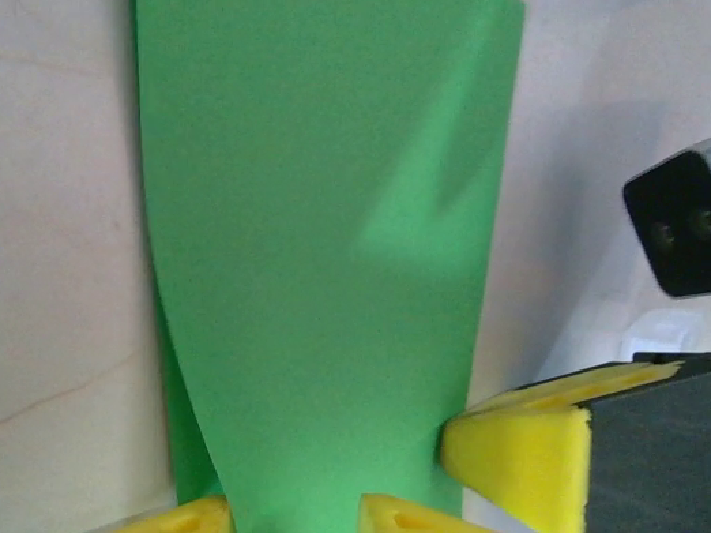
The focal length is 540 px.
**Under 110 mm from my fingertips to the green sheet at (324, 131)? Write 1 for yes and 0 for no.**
1

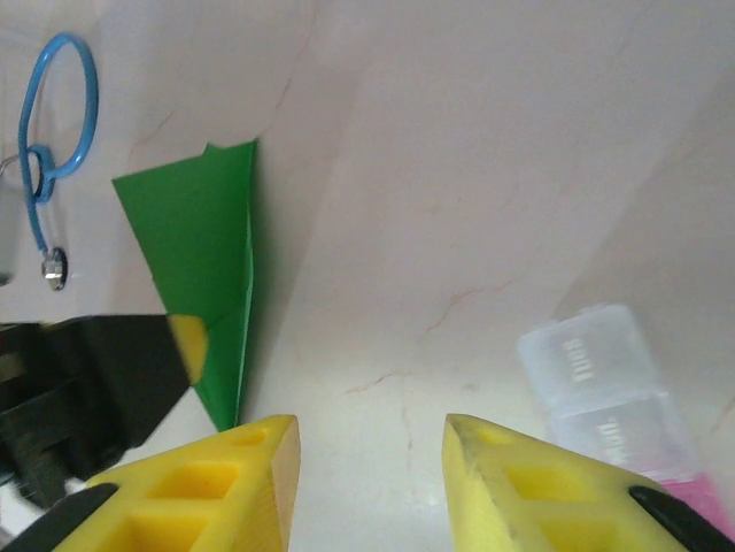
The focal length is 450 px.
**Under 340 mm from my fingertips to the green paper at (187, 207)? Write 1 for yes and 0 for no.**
1

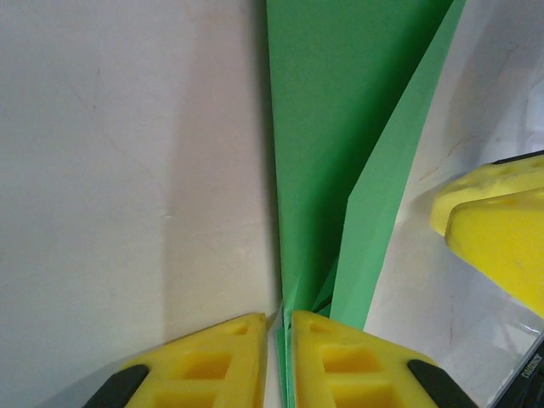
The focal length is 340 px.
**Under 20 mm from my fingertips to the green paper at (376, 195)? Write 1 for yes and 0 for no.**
0

